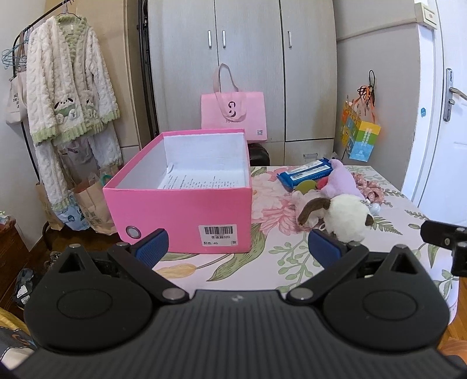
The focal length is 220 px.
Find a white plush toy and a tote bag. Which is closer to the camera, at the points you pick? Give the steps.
White plush toy: at (347, 217), depth ≈ 28.4 cm
Tote bag: at (235, 109), depth ≈ 102.6 cm
Compare the depths: 28.4 < 102.6
Closer to the camera: white plush toy
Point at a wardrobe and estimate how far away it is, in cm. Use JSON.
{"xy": [278, 46], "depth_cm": 99.3}
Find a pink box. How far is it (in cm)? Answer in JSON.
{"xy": [210, 201], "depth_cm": 26.0}
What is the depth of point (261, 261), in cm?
28.8
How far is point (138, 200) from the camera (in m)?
0.262
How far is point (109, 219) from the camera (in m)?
1.043
